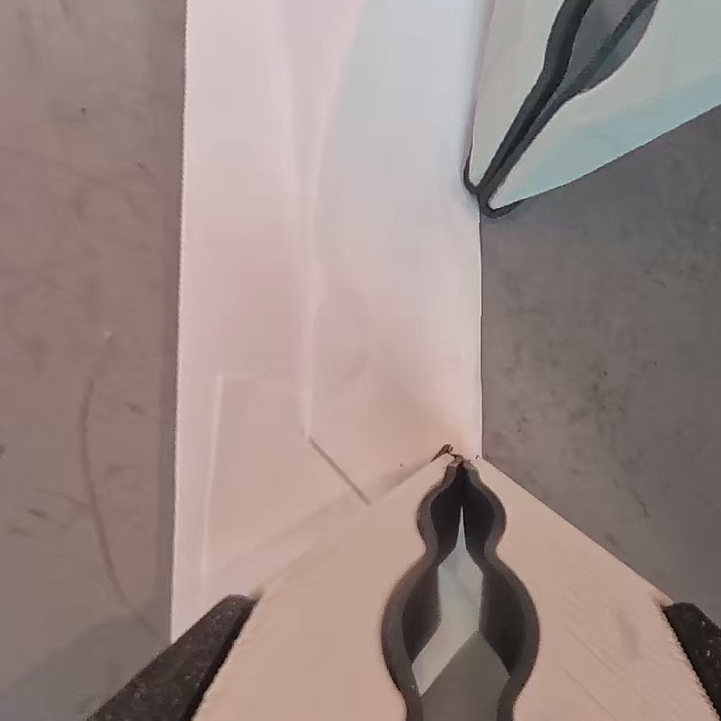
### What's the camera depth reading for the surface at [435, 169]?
Approx. 16.8 centimeters.

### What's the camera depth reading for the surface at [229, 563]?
Approx. 12.8 centimeters.

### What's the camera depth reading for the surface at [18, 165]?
Approx. 13.3 centimeters.

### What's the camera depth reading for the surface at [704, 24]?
Approx. 13.0 centimeters.

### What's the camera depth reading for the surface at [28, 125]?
Approx. 13.5 centimeters.

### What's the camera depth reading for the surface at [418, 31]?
Approx. 17.4 centimeters.

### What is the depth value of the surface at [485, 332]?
Approx. 16.4 centimeters.

